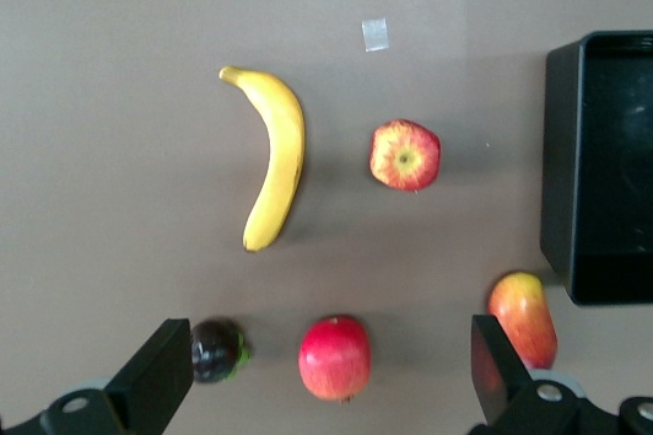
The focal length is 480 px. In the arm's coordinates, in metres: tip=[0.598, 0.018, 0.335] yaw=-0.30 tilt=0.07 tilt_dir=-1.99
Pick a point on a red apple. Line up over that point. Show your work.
Red apple: at (334, 356)
Spot straight below the gripper: (357, 156)
Error right in the picture ≈ -0.025 m
Error up in the picture ≈ -0.190 m
Picture right, in the arm's axes = (cos(yaw), sin(yaw)) = (cos(-0.30), sin(-0.30)) = (0.955, -0.296)
Picture up, in the arm's axes = (-sin(yaw), cos(yaw)) = (0.296, 0.955)
Move = error right × picture right + error up × picture up = -0.025 × (0.955, -0.296) + (-0.190) × (0.296, 0.955) = (-0.080, -0.174) m
Goal = tip + move = (0.598, 0.018) + (-0.080, -0.174) = (0.518, -0.156) m
Length of the move = √((-0.080)² + (-0.174)²) = 0.192 m
Lined up already (within 0.02 m)? 0.192 ≥ 0.02, so no
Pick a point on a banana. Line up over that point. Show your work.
Banana: at (271, 98)
Spot straight below the gripper: (357, 156)
Error right in the picture ≈ -0.081 m
Error up in the picture ≈ 0.063 m
Picture right, in the arm's axes = (cos(yaw), sin(yaw)) = (cos(-0.30), sin(-0.30)) = (0.955, -0.296)
Picture up, in the arm's axes = (-sin(yaw), cos(yaw)) = (0.296, 0.955)
Move = error right × picture right + error up × picture up = -0.081 × (0.955, -0.296) + 0.063 × (0.296, 0.955) = (-0.059, 0.084) m
Goal = tip + move = (0.598, 0.018) + (-0.059, 0.084) = (0.539, 0.102) m
Length of the move = √((-0.059)² + 0.084²) = 0.103 m
Lined up already (within 0.02 m)? 0.103 ≥ 0.02, so no
